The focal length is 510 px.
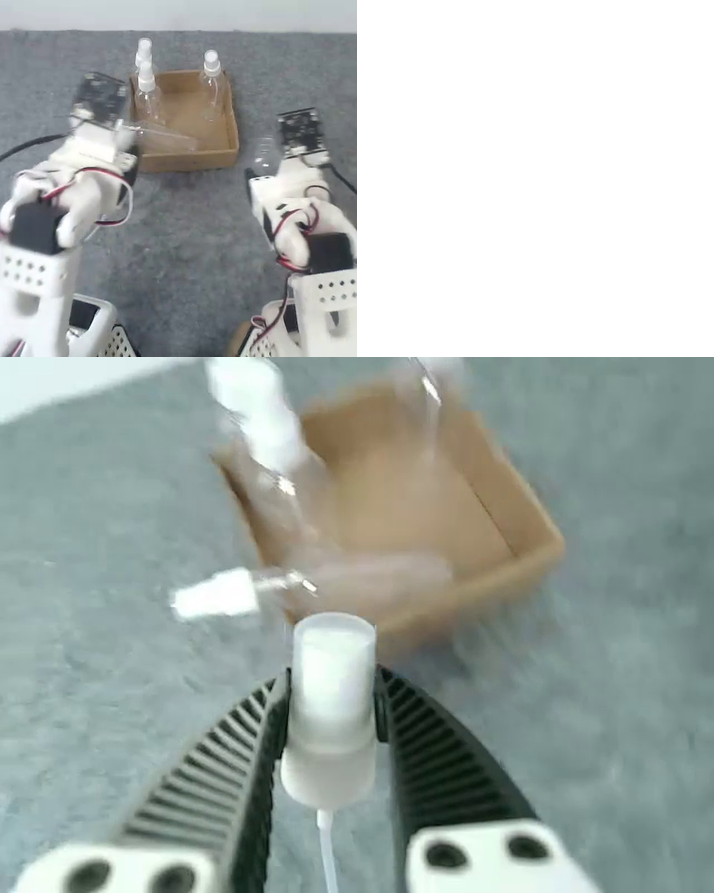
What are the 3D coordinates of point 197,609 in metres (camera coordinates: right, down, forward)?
(-0.083, -0.008, 0.277)

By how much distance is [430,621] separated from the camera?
0.26m

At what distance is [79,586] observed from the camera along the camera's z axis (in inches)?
11.13

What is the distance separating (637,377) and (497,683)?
0.21m

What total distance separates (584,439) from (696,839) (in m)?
0.22

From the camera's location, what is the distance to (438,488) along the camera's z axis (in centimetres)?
29.4

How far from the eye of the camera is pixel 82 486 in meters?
0.30

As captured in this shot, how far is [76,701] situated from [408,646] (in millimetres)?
177

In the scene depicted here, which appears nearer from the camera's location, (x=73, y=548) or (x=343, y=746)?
(x=343, y=746)

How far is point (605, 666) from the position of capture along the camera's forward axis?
27.1cm

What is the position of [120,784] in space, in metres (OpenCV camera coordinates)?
(-0.116, 0.081, 0.257)

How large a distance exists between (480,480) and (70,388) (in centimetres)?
25.5

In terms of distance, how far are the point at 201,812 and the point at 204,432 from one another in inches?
10.61

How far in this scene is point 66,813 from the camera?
25.4cm

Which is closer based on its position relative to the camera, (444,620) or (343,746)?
(343,746)

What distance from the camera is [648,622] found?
0.28 metres

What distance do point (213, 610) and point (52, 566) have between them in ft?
0.32

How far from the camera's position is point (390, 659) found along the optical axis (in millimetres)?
271

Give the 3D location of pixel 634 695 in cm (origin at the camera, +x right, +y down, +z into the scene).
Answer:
(14.9, 3.8, 26.7)

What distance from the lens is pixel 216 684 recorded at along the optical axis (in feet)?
0.88

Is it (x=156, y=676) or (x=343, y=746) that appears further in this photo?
(x=156, y=676)
